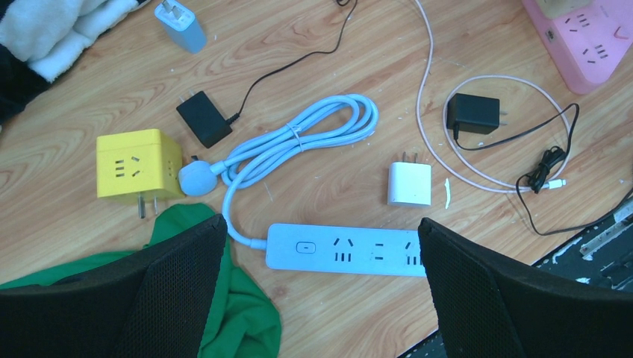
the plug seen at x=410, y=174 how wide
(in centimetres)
4.2
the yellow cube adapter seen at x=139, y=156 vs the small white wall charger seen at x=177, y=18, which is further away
small white wall charger
